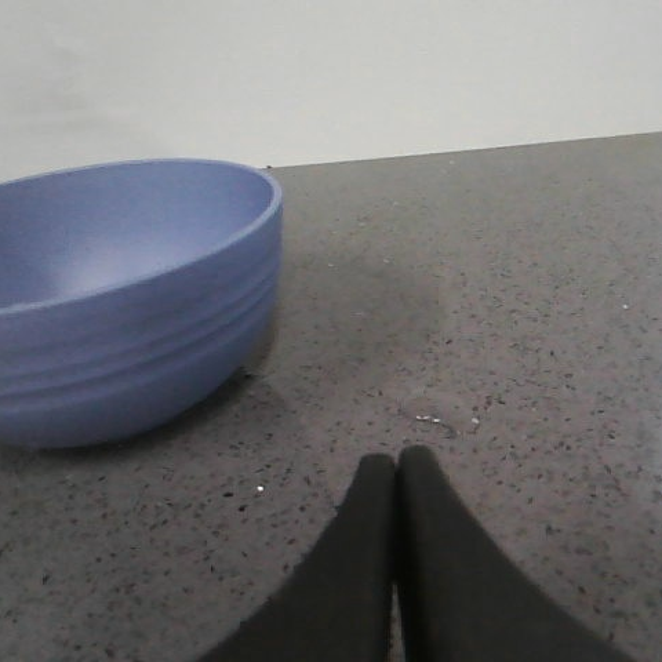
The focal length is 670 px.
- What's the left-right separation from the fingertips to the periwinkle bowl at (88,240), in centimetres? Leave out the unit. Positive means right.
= -14.2
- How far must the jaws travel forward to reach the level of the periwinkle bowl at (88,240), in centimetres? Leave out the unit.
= 21.2
